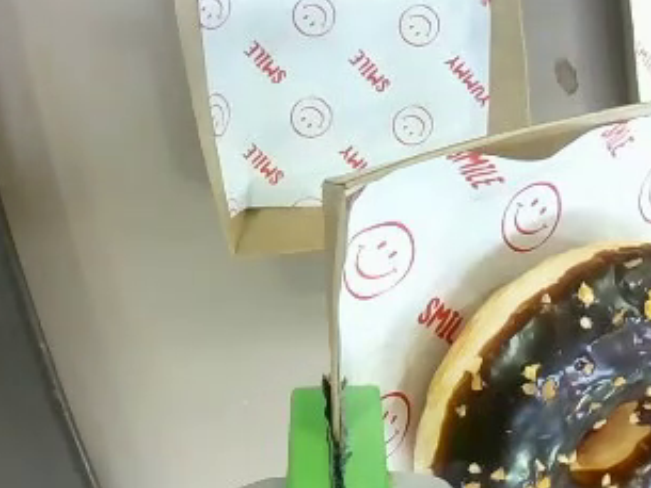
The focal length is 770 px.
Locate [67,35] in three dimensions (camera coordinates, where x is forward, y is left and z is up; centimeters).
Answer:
(30.3, 10.8, 8.6)

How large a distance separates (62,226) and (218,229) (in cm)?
7.1

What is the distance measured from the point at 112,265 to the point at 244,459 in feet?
0.41

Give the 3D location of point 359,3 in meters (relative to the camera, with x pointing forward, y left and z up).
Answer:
(0.311, -0.014, 0.100)

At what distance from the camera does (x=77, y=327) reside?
35.2 centimetres

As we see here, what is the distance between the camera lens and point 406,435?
0.17 meters

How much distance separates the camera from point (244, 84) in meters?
0.32

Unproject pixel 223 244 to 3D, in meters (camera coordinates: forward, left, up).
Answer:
(0.344, 0.046, 0.000)

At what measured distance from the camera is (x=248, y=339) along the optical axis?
0.36 metres

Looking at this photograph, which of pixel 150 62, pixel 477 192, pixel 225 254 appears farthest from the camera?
pixel 225 254

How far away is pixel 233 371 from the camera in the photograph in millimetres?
368

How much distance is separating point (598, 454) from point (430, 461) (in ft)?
0.14

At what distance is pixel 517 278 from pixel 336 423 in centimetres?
5.4

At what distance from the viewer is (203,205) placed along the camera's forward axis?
0.34 meters

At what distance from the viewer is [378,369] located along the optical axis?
160mm

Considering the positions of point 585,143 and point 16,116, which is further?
point 16,116

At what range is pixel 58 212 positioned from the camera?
331mm

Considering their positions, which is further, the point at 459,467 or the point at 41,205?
the point at 41,205

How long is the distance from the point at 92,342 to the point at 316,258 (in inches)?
4.49

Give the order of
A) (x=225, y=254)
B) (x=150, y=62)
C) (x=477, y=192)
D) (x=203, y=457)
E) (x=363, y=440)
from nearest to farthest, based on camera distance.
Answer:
(x=363, y=440)
(x=477, y=192)
(x=150, y=62)
(x=225, y=254)
(x=203, y=457)

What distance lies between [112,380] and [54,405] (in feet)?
0.11

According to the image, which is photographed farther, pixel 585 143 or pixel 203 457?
pixel 203 457

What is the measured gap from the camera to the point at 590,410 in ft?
0.53
